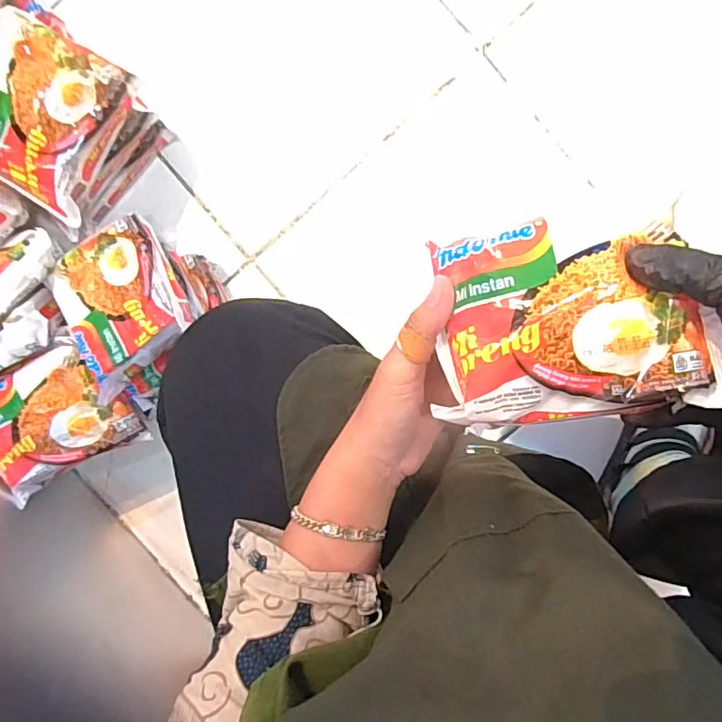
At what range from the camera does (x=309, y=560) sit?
0.300 metres

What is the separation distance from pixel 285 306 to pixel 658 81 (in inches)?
16.64

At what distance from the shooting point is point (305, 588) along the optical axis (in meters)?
0.291

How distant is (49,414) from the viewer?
18.17 inches

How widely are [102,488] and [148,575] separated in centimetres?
10.2

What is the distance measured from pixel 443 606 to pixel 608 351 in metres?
0.144

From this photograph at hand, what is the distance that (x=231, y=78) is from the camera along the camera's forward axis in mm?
532

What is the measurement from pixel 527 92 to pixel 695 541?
0.425m

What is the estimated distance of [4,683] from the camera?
0.479 m

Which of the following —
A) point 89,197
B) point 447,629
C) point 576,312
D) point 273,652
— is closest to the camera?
point 447,629

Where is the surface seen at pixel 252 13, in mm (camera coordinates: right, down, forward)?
(-101, -330, 527)

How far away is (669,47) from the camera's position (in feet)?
1.632

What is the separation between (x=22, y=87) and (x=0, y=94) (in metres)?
0.016

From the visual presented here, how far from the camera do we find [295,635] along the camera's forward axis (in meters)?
0.288

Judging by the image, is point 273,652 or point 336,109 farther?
point 336,109

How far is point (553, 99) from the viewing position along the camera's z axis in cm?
50.9

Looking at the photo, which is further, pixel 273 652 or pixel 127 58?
pixel 127 58

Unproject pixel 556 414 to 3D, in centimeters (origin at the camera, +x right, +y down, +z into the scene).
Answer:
(10.2, 2.8, 26.6)

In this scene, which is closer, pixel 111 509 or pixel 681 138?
pixel 681 138

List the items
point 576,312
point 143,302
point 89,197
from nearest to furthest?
point 576,312 < point 143,302 < point 89,197

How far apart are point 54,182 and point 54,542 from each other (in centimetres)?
33.4

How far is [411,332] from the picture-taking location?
0.914 feet

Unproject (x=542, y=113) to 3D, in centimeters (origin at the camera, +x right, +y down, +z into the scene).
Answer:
(17.9, -24.0, 51.2)
